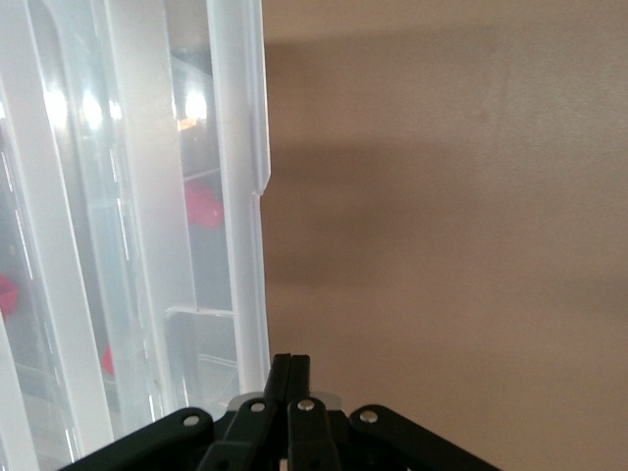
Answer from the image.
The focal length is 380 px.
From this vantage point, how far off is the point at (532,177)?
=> ~0.271 m
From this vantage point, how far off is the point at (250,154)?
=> ~0.167 m
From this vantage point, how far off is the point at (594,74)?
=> ~0.246 m
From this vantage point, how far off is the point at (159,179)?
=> ~0.208 m
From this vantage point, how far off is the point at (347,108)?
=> ~0.294 m
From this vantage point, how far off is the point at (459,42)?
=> ~0.262 m
